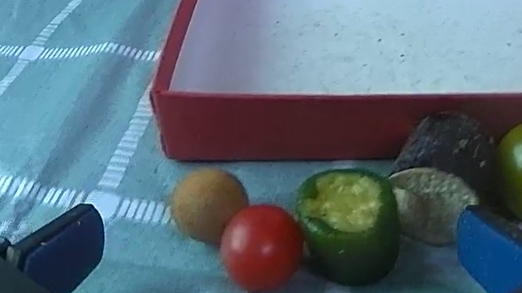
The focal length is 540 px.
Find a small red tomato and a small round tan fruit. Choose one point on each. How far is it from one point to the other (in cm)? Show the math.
Small red tomato: at (262, 246), depth ~ 15.2 cm
Small round tan fruit: at (211, 203), depth ~ 17.1 cm
Offset across the image ~ 2.0 cm
Depth offset = 17.1 - 15.2 = 1.9 cm
Straight-line distance = sqrt(offset across the image**2 + depth offset**2) = sqrt(2.0**2 + 1.9**2) = 2.8 cm
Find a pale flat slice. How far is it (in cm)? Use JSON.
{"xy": [430, 203], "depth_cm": 16.6}
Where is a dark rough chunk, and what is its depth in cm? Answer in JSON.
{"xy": [448, 147], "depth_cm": 16.9}
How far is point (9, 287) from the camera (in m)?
0.076
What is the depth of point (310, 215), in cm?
15.3
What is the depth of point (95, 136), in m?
0.225
